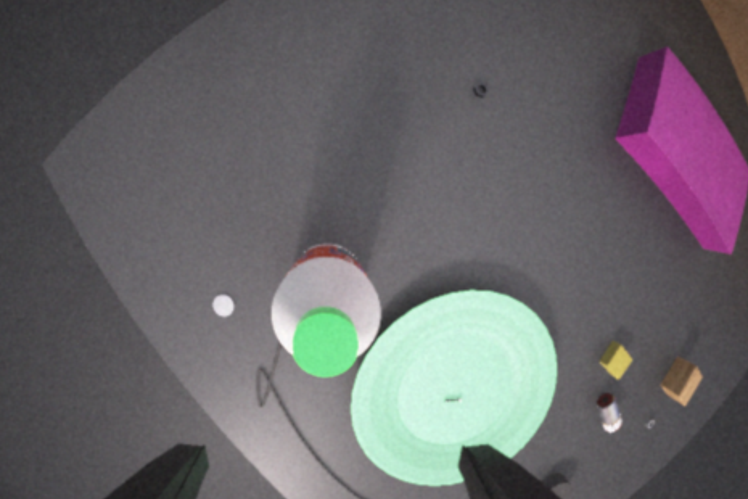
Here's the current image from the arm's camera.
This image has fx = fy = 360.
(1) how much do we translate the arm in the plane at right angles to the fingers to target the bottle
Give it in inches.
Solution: 0.1 inches to the left, 0.8 inches up.
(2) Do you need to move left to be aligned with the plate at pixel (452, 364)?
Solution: No.
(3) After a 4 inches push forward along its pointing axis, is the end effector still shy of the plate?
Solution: Yes.
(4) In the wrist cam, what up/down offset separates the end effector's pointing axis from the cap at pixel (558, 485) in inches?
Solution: 9.6 inches down.
